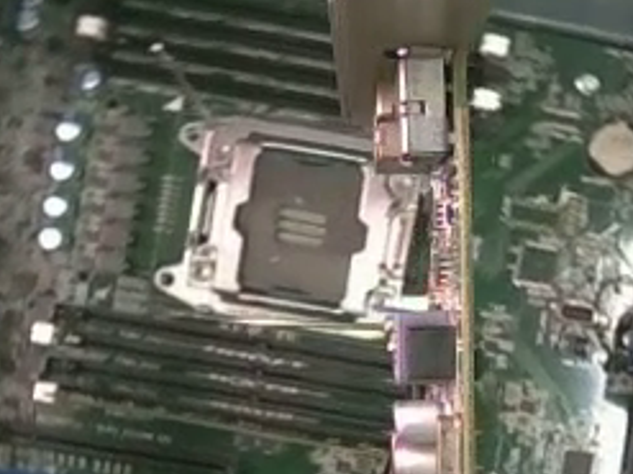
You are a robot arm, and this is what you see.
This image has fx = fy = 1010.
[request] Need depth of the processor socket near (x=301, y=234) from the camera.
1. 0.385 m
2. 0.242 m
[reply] 1.
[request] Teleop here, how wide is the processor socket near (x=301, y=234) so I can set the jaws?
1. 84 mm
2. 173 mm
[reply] 1.
